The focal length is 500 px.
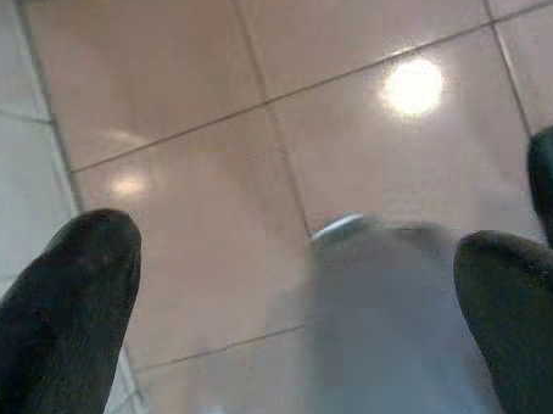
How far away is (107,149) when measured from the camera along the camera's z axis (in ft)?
2.226

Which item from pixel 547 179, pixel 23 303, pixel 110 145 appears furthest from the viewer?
pixel 110 145

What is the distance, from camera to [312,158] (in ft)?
2.050

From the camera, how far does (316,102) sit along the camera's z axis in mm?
621

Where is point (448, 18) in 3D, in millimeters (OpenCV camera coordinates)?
(205, -224, 593)

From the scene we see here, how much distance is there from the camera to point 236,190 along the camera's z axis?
64.3cm

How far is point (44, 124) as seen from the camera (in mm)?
638

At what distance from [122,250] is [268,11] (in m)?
0.594

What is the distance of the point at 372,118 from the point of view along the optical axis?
61.3cm

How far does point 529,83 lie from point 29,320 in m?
0.635

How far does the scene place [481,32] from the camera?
0.589 metres

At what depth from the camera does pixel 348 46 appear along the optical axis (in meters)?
0.612

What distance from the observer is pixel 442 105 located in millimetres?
601

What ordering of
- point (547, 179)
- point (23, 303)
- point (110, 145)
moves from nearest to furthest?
point (23, 303) → point (547, 179) → point (110, 145)

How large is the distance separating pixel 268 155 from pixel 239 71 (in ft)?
0.374

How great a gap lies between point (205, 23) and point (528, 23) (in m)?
0.390

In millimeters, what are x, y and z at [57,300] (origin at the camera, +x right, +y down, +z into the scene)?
(-30, 13, 67)

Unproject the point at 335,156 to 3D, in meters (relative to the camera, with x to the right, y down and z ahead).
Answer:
(0.073, -0.063, 0.620)

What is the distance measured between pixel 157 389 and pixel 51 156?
0.345 meters

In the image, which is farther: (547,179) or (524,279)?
(547,179)

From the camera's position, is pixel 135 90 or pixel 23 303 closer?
pixel 23 303

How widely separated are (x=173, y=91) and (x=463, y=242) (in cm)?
59.9

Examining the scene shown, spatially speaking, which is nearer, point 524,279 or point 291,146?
point 524,279
